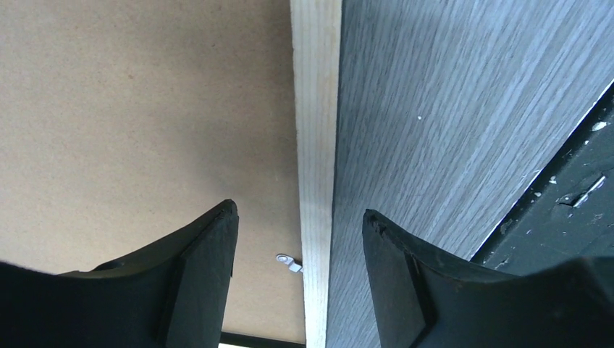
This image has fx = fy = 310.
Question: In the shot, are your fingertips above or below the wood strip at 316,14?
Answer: Below.

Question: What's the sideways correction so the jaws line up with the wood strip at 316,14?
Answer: 0.006 meters to the right.

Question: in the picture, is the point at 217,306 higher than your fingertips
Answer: No.

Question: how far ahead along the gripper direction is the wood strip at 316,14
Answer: 0.011 meters.

